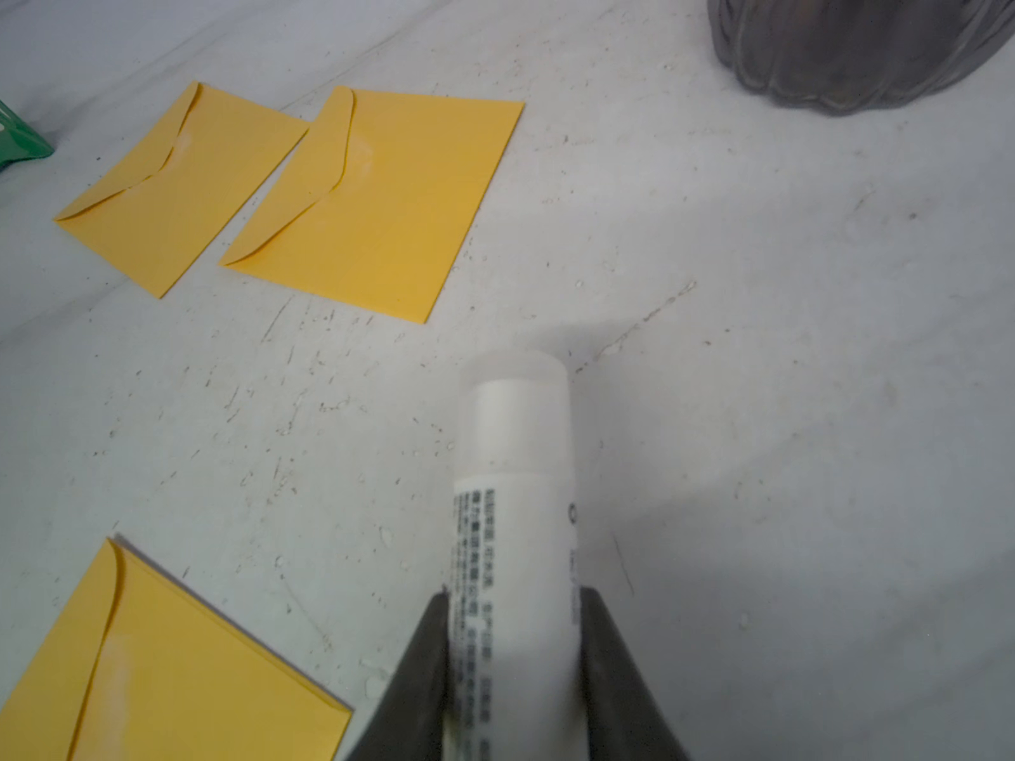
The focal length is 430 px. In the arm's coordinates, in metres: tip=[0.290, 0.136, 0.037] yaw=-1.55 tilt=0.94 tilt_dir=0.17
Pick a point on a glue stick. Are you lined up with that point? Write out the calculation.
Glue stick: pixel (512, 501)
Where the gripper would land if lowered straight down: (513, 615)
Gap right in the image ~ 0.005 m
Gap up in the image ~ 0.018 m
Image right, in the arm's axes = (cos(yaw), sin(yaw)) = (cos(-1.55), sin(-1.55)) = (0.021, -1.000)
Image up, in the arm's axes = (-sin(yaw), cos(yaw)) = (1.000, 0.021)
Move = gap right * image right + gap up * image up = 0.005 * (0.021, -1.000) + 0.018 * (1.000, 0.021) = (0.018, -0.005) m
New position = tip + move = (0.290, 0.136) + (0.018, -0.005) = (0.308, 0.131) m
Length of the move = sqrt(0.018**2 + (-0.005)**2) = 0.019 m
Lined up (within 0.02 m)? 0.019 < 0.02, so yes
